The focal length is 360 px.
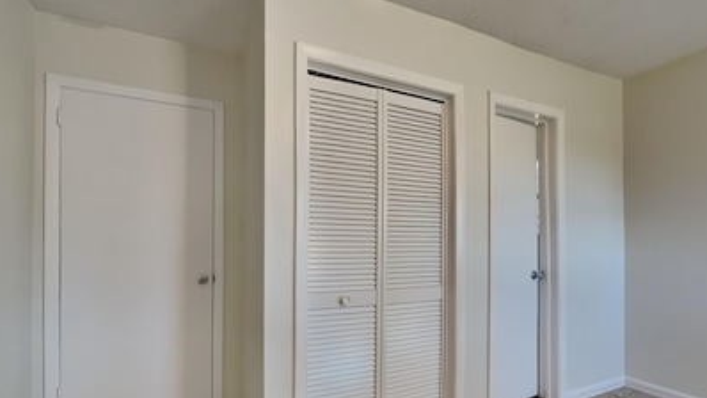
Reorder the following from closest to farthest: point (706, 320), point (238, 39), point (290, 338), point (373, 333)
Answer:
1. point (290, 338)
2. point (373, 333)
3. point (238, 39)
4. point (706, 320)

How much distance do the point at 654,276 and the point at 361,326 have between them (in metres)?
2.26

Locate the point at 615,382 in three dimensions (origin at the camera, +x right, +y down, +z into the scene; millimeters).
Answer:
(1834, 1344, 2736)

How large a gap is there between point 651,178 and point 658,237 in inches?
16.1

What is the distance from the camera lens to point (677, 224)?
8.81ft

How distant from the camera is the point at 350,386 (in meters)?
1.67

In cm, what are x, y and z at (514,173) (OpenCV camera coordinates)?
(98, -14, 247)

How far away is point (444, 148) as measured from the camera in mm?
2091

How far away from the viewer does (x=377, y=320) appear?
1.77 m

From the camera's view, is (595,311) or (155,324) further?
(595,311)

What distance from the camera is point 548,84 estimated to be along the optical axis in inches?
102

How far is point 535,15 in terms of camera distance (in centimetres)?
216

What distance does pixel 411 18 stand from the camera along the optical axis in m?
2.01

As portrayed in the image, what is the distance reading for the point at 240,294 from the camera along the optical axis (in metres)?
2.09

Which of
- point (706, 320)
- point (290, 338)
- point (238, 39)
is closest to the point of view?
point (290, 338)

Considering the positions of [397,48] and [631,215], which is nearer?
[397,48]

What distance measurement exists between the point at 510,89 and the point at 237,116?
5.48ft

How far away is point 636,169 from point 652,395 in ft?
5.17

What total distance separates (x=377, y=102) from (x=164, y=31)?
1.26 metres

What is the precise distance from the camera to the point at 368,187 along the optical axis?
1808 millimetres

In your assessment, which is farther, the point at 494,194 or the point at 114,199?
the point at 494,194

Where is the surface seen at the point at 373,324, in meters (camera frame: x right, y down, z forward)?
(0.08, 0.63, 1.76)

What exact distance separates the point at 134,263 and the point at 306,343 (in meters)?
1.10
